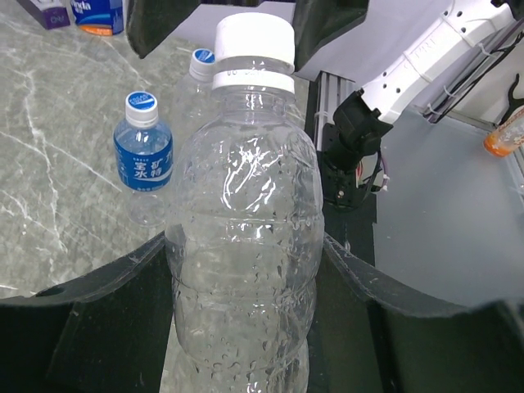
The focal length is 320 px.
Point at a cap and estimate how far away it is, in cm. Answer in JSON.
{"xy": [141, 102], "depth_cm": 30.9}
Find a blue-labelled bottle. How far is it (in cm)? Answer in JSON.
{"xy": [142, 138], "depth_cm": 32.6}
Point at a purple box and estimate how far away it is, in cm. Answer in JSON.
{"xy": [50, 12], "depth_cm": 61.0}
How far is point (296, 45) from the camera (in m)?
0.127
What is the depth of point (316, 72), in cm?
79.9
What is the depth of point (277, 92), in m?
0.110
